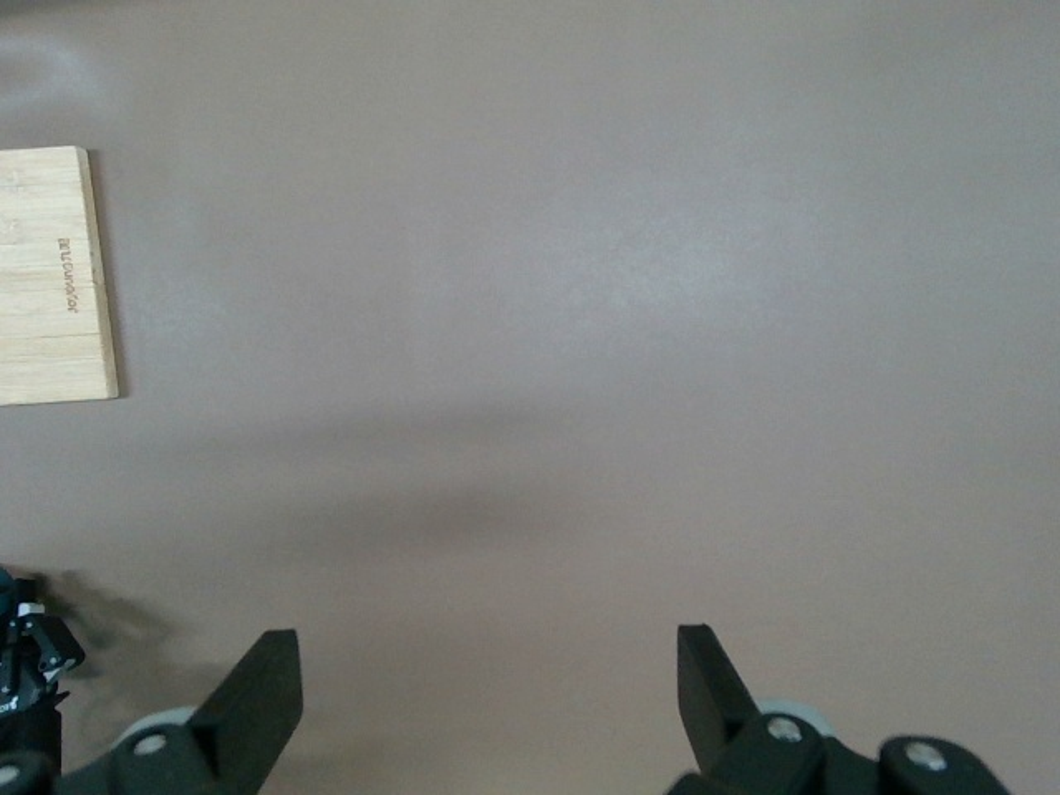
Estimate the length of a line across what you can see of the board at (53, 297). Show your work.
Real size ≈ 23.8 cm
Edges: (45, 147), (59, 402)
Size in the image = sqrt((59 - 45)^2 + (402 - 147)^2) = 255 px
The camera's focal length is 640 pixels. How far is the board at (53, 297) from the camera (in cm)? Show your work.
Distance from the camera = focal length * real size / size in the image = 640 * 23.8 / 255 = 59.7 cm
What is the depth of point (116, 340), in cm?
62.4
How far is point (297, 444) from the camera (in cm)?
63.1
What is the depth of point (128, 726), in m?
0.67
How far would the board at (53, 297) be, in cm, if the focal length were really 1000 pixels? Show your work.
Distance from the camera = focal length * real size / size in the image = 1000 * 23.8 / 255 = 93.3 cm
